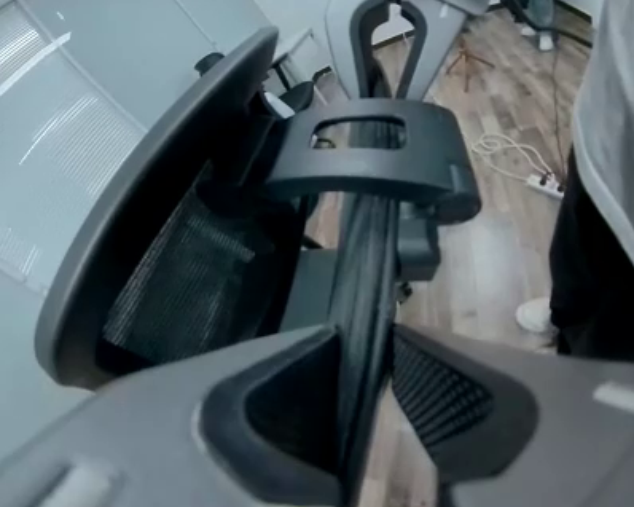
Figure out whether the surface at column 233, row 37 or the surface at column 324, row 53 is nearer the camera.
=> The surface at column 233, row 37.
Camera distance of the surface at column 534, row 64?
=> 3.5 feet.
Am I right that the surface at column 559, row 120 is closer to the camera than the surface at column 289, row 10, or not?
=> Yes.
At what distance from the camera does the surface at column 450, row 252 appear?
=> 3.6 feet.
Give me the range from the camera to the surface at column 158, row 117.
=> 5.0 feet.
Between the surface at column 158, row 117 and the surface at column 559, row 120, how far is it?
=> 9.2 feet.
